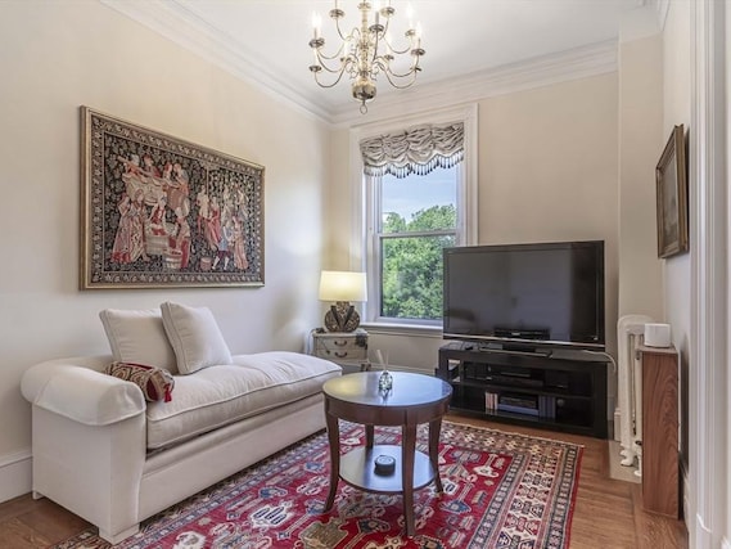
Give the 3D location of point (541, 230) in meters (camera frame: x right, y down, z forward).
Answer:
(1.47, -0.37, 3.55)

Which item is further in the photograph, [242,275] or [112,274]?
[242,275]

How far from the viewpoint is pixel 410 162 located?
4123 millimetres

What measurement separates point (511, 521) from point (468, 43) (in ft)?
10.5

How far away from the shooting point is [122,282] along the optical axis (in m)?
2.55

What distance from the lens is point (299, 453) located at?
2.60m

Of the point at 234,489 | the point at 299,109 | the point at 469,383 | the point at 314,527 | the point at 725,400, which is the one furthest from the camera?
the point at 299,109

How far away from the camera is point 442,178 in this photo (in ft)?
13.4

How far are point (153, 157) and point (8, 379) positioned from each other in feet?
4.80

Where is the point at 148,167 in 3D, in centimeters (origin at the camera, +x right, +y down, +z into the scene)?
(-137, -67, 268)

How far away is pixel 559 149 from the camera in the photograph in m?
3.48

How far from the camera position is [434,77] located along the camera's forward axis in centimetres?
384

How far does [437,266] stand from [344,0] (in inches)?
91.0

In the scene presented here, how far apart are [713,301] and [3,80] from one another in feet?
10.5

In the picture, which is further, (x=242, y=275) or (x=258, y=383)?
(x=242, y=275)

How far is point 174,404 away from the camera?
1.97 m

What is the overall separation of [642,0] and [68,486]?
13.8 ft

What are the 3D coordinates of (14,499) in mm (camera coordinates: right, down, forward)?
(-1692, 1085, 2057)

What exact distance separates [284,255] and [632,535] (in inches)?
122

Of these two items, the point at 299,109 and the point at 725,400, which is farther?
the point at 299,109

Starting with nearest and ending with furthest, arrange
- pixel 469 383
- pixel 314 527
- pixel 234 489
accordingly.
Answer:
1. pixel 314 527
2. pixel 234 489
3. pixel 469 383

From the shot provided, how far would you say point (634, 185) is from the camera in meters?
2.86

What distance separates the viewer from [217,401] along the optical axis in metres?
2.15
